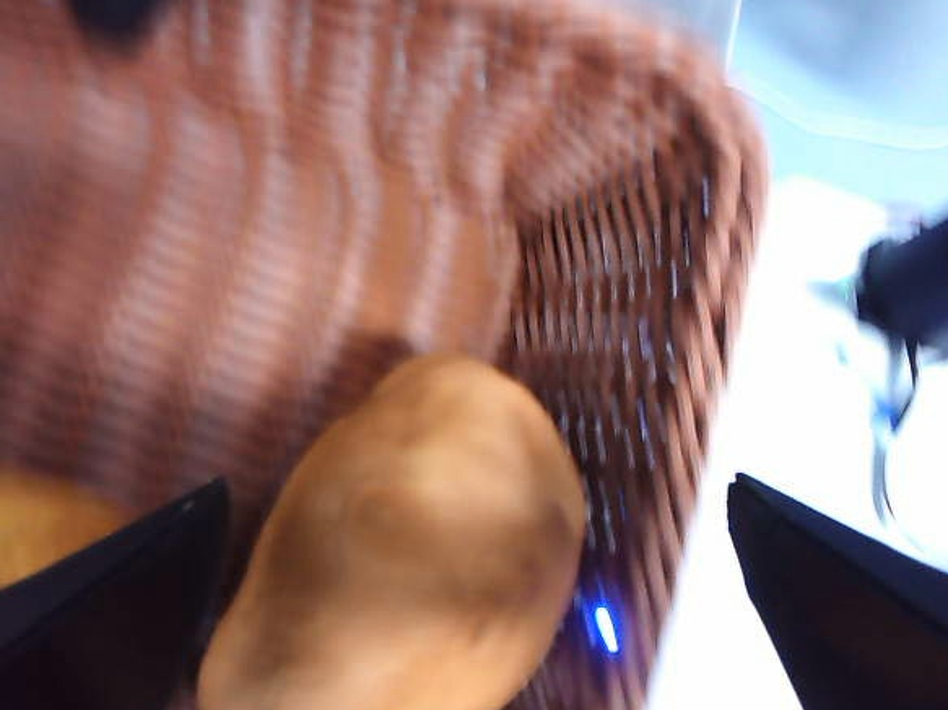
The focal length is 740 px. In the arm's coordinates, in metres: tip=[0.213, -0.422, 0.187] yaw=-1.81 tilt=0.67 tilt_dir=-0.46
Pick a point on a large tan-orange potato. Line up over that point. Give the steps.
Large tan-orange potato: at (412, 564)
Spot straight below the gripper: (466, 508)
Gap right in the image: about -0.011 m
Gap up in the image: about -0.011 m
Image right, in the arm's axes = (cos(yaw), sin(yaw)) = (cos(-1.81), sin(-1.81)) = (-0.237, -0.972)
Image up, in the arm's axes = (-sin(yaw), cos(yaw)) = (0.972, -0.237)
Move = gap right * image right + gap up * image up = -0.011 * (-0.237, -0.972) + (-0.011) * (0.972, -0.237) = (-0.008, 0.013) m
New position = tip + move = (0.213, -0.422) + (-0.008, 0.013) = (0.205, -0.409) m
Length of the move = sqrt((-0.008)^2 + 0.013^2) = 0.015 m
Lined up before the move (within 0.02 m)? 0.015 < 0.02, so yes
